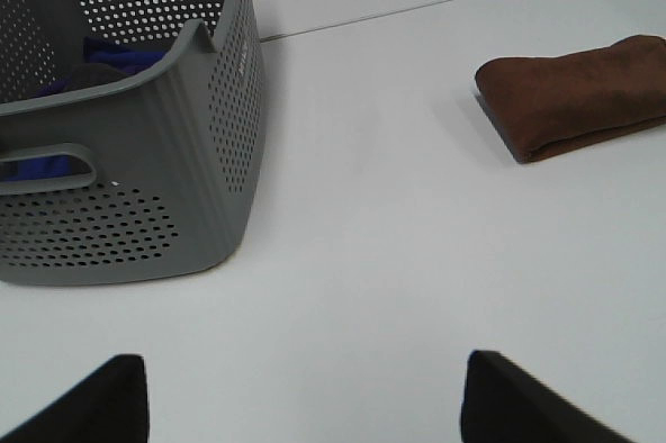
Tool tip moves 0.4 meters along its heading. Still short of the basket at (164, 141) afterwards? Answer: no
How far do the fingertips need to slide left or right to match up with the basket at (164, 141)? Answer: 3.4 inches left
